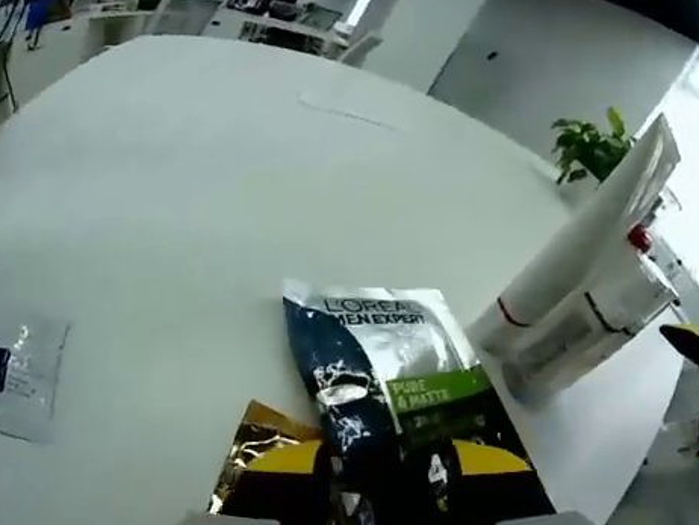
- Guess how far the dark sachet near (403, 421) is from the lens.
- 14.0cm.
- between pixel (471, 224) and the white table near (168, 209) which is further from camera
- Pixel (471, 224).
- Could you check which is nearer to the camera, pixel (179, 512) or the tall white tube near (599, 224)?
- Pixel (179, 512).
